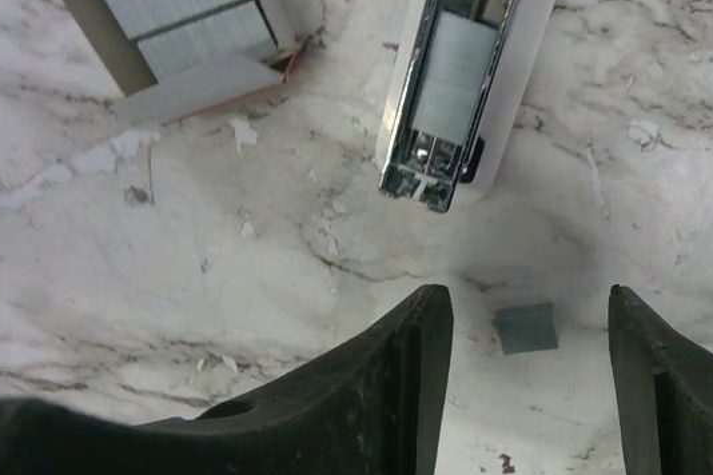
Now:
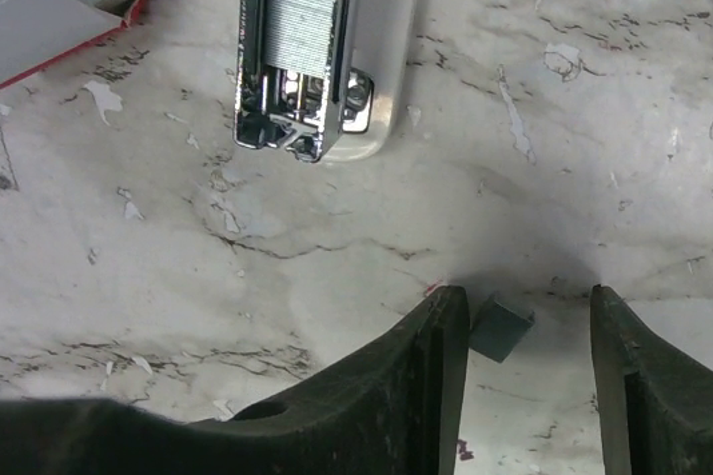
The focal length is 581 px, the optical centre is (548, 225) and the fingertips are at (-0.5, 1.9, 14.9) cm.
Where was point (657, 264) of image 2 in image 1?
[703, 312]
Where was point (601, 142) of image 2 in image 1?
[667, 204]
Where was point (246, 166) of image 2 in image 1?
[355, 199]
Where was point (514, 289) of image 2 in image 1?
[572, 323]
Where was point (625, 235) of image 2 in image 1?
[678, 285]
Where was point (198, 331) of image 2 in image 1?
[285, 338]
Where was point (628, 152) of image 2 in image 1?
[689, 214]
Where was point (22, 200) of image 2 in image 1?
[154, 213]
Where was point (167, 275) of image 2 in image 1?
[267, 287]
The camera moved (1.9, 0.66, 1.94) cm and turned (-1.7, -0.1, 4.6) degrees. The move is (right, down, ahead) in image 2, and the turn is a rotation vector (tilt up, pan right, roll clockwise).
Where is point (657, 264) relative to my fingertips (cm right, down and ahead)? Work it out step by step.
Match in image 1: (703, 312)
Lens distortion: small
Without the rotation = (703, 312) rotated by (1.7, 0.1, -4.6) degrees = (709, 282)
Parallax in x = 709 − 657 = 52 px
Pixels from centre = 709 − 548 = 161 px
Depth = (focal length × move right − pixels from centre × move ahead) / parallax = (581 × 1.9 − 161 × 1.94) / 52 = (1103.9 − 312.34) / 52 = 791.56 / 52 = 15.2 cm
Right of the camera = (x − centre x) × depth / focal length = (657 − 548) × 15.2 / 581 = 2.9 cm
Down from the camera = (y − centre y) × depth / focal length = (264 − 225) × 15.2 / 581 = 1.0 cm
Offset = (right, down, depth) − fingertips = (2.9, 1.0, 15.2) − (-0.5, 1.9, 14.9) = (3.4, -0.9, 0.3) cm
Is that point where the fingertips would close? maybe
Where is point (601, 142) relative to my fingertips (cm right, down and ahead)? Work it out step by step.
Match in image 1: (667, 204)
Lens distortion: small
Without the rotation = (667, 204) rotated by (1.7, 0.1, -4.6) degrees = (666, 177)
Parallax in x = 666 − 601 = 65 px
Pixels from centre = 666 − 548 = 118 px
Depth = (focal length × move right − pixels from centre × move ahead) / parallax = (581 × 1.9 − 118 × 1.94) / 65 = (1103.9 − 228.92) / 65 = 874.98 / 65 = 13.5 cm
Right of the camera = (x − centre x) × depth / focal length = (601 − 548) × 13.5 / 581 = 1.2 cm
Down from the camera = (y − centre y) × depth / focal length = (142 − 225) × 13.5 / 581 = -1.9 cm
Offset = (right, down, depth) − fingertips = (1.2, -1.9, 13.5) − (-0.5, 1.9, 14.9) = (1.7, -3.8, -1.4) cm
Is that point where the fingertips would close? no
